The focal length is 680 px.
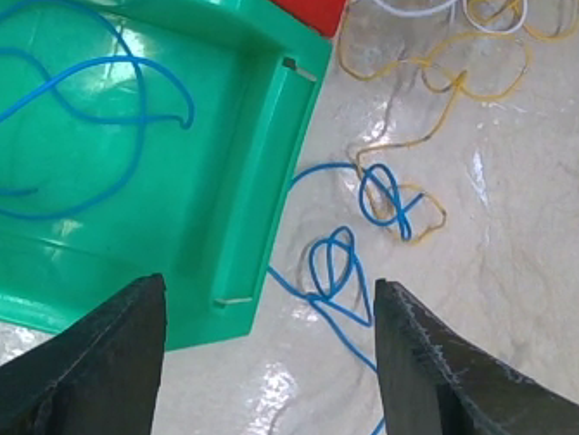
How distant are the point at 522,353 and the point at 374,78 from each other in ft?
0.494

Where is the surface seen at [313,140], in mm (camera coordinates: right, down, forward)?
(11, -34, 295)

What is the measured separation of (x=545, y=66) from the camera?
12.10 inches

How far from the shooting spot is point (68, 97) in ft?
0.902

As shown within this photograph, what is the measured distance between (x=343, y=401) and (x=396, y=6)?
7.12 inches

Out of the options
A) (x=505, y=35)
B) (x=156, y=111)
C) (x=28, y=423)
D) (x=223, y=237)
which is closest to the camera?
(x=28, y=423)

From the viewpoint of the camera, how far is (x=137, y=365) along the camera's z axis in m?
0.123

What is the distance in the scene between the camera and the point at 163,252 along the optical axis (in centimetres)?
29.0

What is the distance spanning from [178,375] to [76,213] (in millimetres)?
84

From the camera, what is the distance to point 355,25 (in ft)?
0.956

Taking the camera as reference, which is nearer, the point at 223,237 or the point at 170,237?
the point at 223,237

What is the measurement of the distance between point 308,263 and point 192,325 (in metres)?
0.080

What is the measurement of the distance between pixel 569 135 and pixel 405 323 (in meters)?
0.236

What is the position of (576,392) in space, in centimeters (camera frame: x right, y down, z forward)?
(14.2, 8.7, 33.3)

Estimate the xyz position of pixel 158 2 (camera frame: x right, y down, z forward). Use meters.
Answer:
(-0.044, -0.073, 0.225)

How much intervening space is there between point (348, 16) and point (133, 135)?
0.106m

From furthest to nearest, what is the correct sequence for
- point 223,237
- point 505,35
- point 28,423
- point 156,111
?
point 505,35 → point 156,111 → point 223,237 → point 28,423

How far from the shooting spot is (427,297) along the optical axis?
0.314 meters

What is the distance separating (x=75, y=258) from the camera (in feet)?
0.898

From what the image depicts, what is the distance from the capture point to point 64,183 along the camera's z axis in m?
0.280

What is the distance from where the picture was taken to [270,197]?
260 millimetres

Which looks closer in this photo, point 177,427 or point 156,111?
point 156,111

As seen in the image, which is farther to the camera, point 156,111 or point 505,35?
point 505,35
